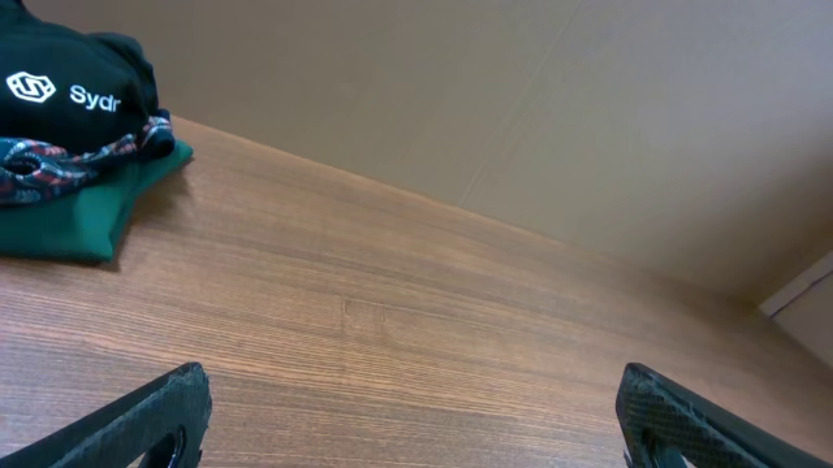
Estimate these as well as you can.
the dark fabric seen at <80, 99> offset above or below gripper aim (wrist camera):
2.9 cm up.
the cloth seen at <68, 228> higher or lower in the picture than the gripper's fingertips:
Higher.
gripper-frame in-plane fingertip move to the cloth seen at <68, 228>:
24.0 cm left, then 5.0 cm down.
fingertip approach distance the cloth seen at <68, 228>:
18.8 cm.
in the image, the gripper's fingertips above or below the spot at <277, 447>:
Above.
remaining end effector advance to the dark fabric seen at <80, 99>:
23.0 cm.
